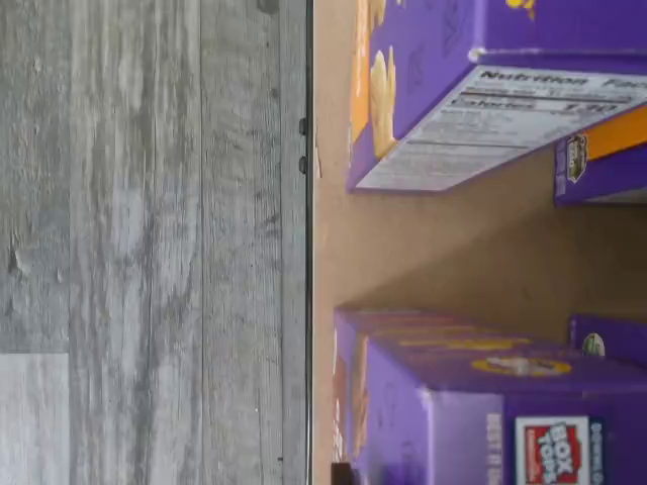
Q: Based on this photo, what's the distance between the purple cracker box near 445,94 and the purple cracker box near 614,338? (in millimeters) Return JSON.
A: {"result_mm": 185}
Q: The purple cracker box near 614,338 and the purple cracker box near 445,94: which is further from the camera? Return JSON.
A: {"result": "purple cracker box near 614,338"}
